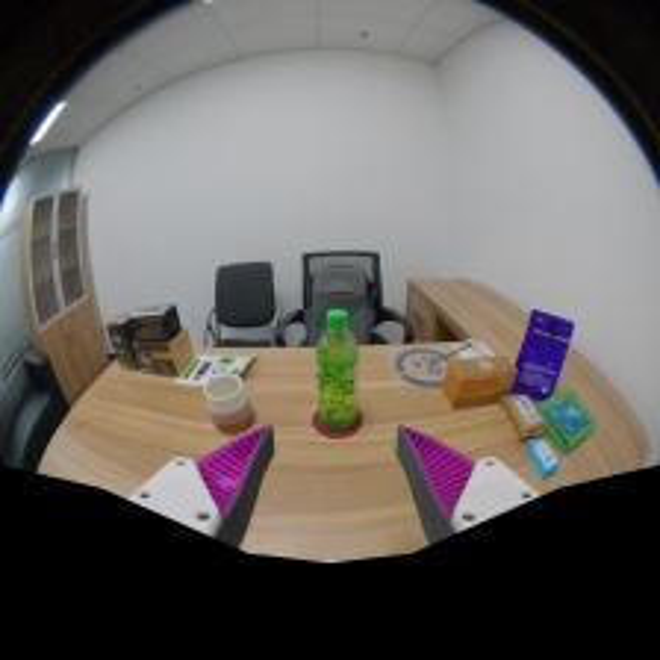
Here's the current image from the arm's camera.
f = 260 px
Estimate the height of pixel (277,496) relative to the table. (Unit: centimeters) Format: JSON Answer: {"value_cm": 0.0}
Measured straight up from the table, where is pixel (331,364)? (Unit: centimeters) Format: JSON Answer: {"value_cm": 13.4}
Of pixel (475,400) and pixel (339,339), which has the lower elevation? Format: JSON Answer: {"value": "pixel (475,400)"}
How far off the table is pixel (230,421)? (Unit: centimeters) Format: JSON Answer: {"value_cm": 3.2}
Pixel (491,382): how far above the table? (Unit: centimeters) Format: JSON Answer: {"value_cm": 5.8}
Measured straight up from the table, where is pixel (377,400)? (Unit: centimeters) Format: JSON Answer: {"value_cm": 0.0}
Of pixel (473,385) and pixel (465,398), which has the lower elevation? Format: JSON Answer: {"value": "pixel (465,398)"}
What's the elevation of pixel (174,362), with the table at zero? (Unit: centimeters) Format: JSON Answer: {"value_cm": 4.6}
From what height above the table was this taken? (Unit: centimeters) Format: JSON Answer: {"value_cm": 33.7}
